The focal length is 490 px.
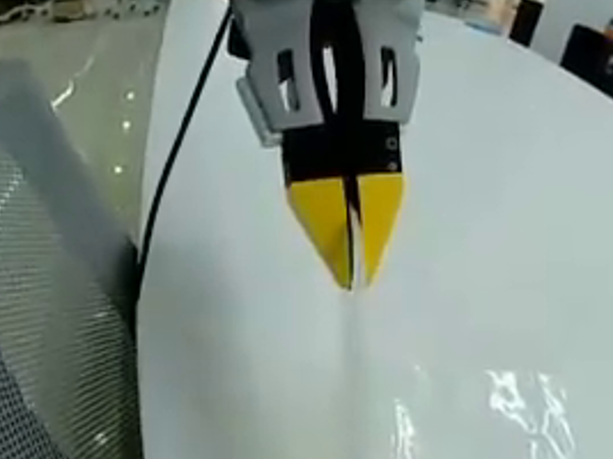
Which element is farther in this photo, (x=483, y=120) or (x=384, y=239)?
(x=483, y=120)

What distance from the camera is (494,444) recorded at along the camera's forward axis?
0.802 feet

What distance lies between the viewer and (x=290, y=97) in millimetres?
188

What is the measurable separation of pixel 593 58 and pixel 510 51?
1.288 metres

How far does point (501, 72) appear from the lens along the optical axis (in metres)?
1.066

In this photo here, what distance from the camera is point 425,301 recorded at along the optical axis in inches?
13.38

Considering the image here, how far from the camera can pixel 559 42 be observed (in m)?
2.589

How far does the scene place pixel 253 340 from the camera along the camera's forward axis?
291 millimetres

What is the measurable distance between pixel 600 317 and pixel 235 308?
300 mm

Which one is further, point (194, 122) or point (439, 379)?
point (194, 122)

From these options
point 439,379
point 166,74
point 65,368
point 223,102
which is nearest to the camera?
point 65,368

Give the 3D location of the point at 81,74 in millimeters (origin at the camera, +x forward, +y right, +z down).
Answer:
(2951, -1542, -1098)

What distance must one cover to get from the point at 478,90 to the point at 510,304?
628 millimetres

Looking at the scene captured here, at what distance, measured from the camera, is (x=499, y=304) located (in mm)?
349

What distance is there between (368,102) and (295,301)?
0.169 m

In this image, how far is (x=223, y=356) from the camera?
27.8 centimetres

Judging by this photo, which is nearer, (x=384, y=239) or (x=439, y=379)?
(x=384, y=239)

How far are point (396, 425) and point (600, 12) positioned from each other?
9.657ft

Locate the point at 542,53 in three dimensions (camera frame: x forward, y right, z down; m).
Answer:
(2.727, 1.467, -1.197)

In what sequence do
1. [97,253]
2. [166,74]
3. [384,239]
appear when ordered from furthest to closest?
[166,74] → [97,253] → [384,239]

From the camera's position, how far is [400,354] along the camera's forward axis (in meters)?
0.296

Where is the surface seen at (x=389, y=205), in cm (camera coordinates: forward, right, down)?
(19.2, 3.3, -1.0)

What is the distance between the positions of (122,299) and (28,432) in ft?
0.449
